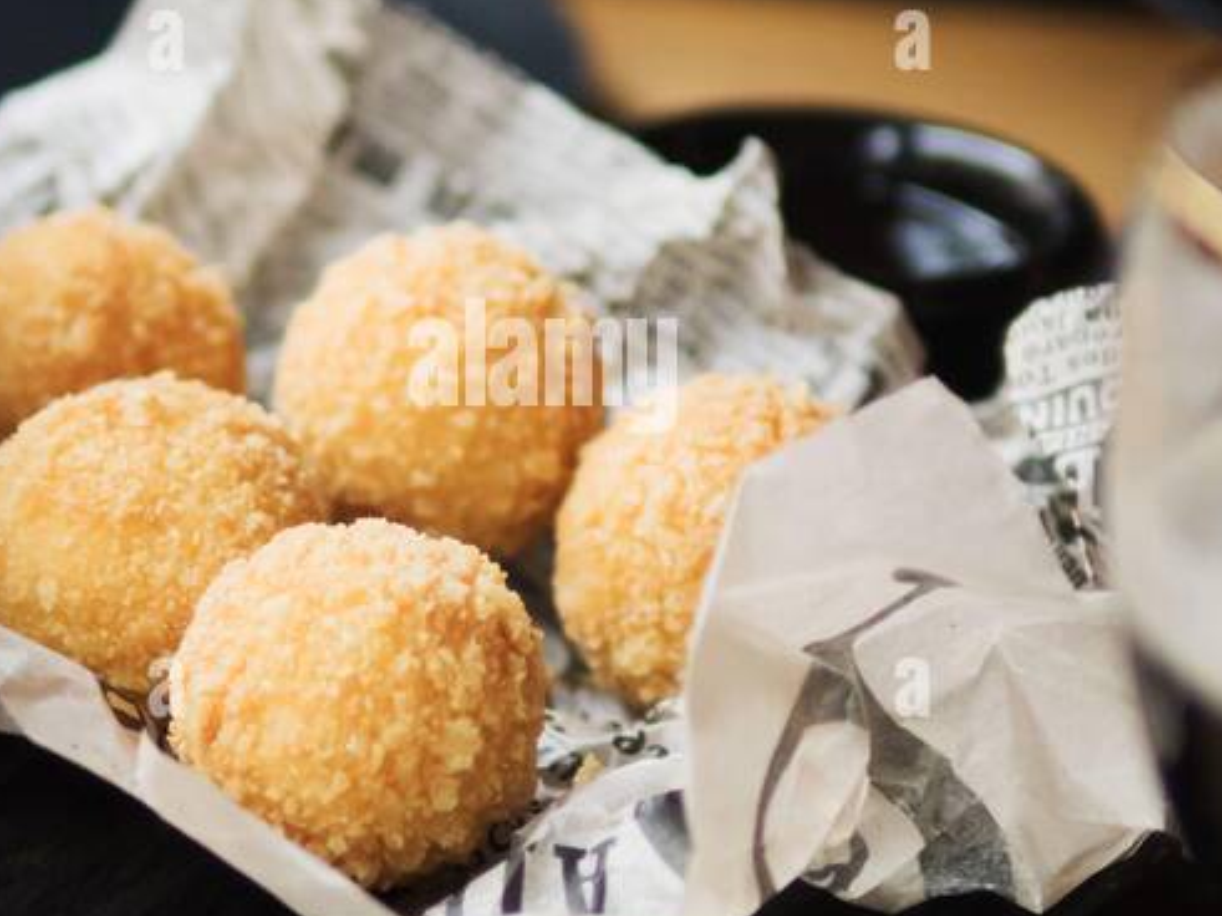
> Say the depth of the black dipping bowl at x=917, y=217. In inches, please.
25.0 inches
